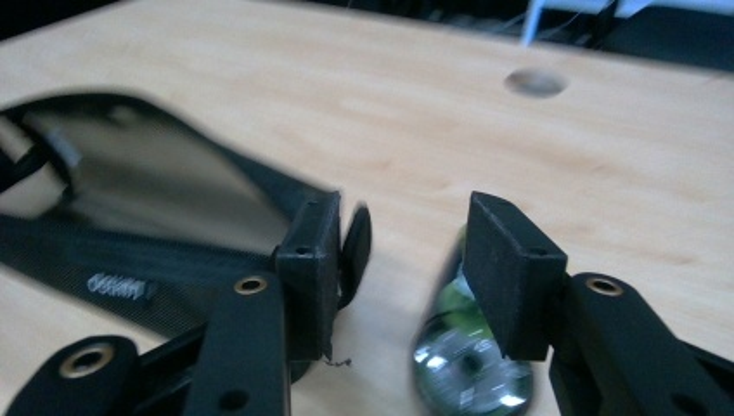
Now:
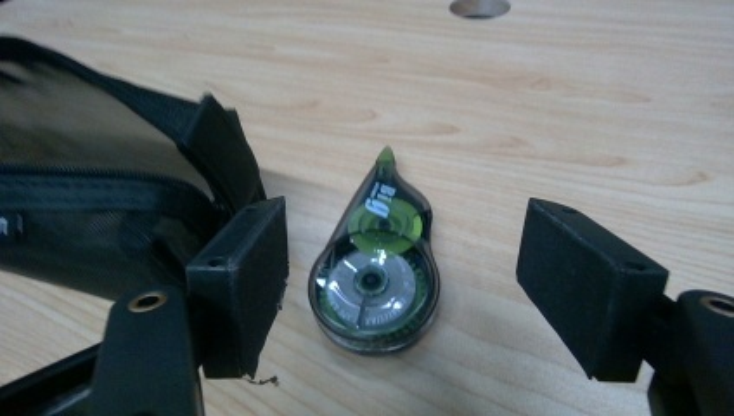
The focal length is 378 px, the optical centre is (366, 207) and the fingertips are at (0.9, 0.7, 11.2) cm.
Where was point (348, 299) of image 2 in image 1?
[449, 380]
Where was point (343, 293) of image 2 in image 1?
[443, 374]
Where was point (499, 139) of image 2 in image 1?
[567, 225]
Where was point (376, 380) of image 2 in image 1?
out of view
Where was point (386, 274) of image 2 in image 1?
[485, 362]
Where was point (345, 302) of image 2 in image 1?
[445, 383]
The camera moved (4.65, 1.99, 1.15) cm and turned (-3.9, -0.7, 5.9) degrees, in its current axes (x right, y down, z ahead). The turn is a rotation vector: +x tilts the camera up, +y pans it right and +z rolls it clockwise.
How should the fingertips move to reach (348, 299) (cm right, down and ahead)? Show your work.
In image 1: (449, 380)
Lens distortion: small
Without the rotation = (449, 380) rotated by (3.9, 0.7, -5.9) degrees = (467, 341)
Disparity in x = 467 - 348 = 119 px
Pixels from centre = 467 - 366 = 101 px
Depth = (focal length · move right - pixels from centre · move ahead) / disparity = (378 · 4.65 - 101 · 1.15) / 119 = (1757.7 - 116.15) / 119 = 1641.55 / 119 = 13.8 cm
Right of the camera = (x - centre x) · depth / focal length = (348 - 366) · 13.8 / 378 = -0.7 cm
Down from the camera = (y - centre y) · depth / focal length = (299 - 207) · 13.8 / 378 = 3.4 cm
From the fingertips = (right, down, depth) - fingertips = (-0.7, 3.4, 13.8) - (0.9, 0.7, 11.2) = (-1.6, 2.7, 2.6) cm
If I closed now, would that point be between the fingertips? no
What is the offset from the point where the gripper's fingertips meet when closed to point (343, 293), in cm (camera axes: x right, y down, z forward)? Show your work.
In image 1: (443, 374)
Lens distortion: small
Without the rotation = (443, 374) rotated by (3.9, 0.7, -5.9) degrees = (461, 336)
Disparity in x = 461 - 343 = 118 px
Pixels from centre = 461 - 366 = 95 px
Depth = (focal length · move right - pixels from centre · move ahead) / disparity = (378 · 4.65 - 95 · 1.15) / 118 = (1757.7 - 109.25) / 118 = 1648.45 / 118 = 14.0 cm
Right of the camera = (x - centre x) · depth / focal length = (343 - 366) · 14.0 / 378 = -0.9 cm
Down from the camera = (y - centre y) · depth / focal length = (293 - 207) · 14.0 / 378 = 3.2 cm
From the fingertips = (right, down, depth) - fingertips = (-0.9, 3.2, 14.0) - (0.9, 0.7, 11.2) = (-1.8, 2.5, 2.8) cm
If I closed now, would that point be between the fingertips? no
